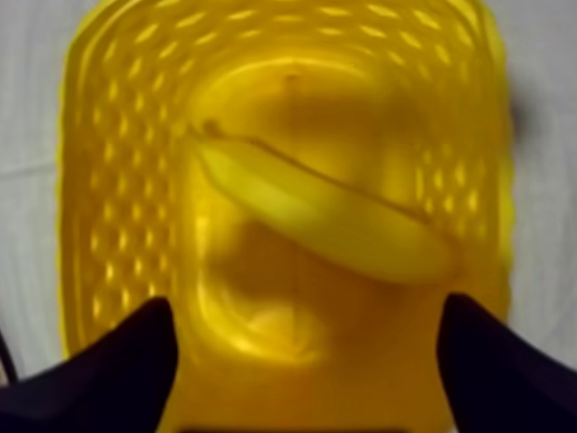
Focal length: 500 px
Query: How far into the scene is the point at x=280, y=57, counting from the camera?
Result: From the viewpoint of this photo, the point at x=280, y=57 is 27.7 centimeters away.
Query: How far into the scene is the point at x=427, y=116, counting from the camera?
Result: From the viewpoint of this photo, the point at x=427, y=116 is 24.7 centimeters away.
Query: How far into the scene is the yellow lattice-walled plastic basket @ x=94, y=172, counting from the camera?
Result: From the viewpoint of this photo, the yellow lattice-walled plastic basket @ x=94, y=172 is 21.1 centimeters away.
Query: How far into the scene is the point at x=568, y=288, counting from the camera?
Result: From the viewpoint of this photo, the point at x=568, y=288 is 26.4 centimeters away.
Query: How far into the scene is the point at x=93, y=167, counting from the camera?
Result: From the viewpoint of this photo, the point at x=93, y=167 is 21.1 centimeters away.
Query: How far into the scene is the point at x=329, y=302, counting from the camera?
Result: From the viewpoint of this photo, the point at x=329, y=302 is 27.4 centimeters away.
